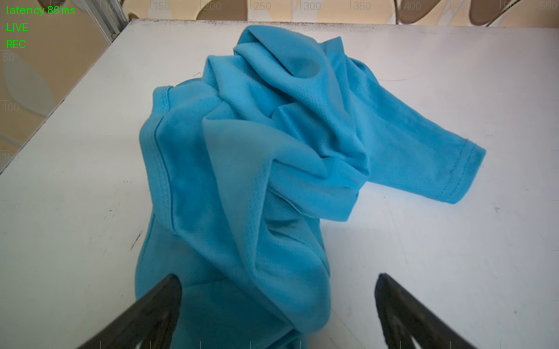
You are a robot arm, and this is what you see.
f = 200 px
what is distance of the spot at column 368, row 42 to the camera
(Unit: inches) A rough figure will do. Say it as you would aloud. Twelve inches.
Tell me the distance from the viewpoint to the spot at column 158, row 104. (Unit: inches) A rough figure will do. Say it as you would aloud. Six inches.
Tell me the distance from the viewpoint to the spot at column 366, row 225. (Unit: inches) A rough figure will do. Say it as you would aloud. Six inches.
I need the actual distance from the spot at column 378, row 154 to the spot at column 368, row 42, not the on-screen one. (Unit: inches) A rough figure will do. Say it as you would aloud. Nine inches.
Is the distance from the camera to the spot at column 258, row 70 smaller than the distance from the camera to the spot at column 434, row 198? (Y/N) Y.
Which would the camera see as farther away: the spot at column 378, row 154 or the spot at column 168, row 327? The spot at column 378, row 154.
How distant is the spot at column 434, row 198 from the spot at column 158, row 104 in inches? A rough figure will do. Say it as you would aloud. Nine inches.
